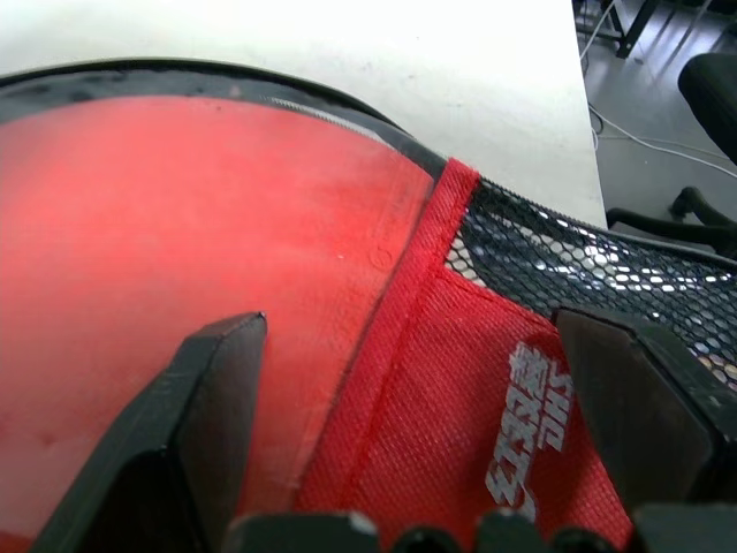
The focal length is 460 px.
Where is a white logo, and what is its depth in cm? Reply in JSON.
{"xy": [536, 391], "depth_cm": 10.2}
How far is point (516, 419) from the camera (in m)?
0.10
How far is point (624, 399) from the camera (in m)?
0.08
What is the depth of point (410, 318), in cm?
11.1
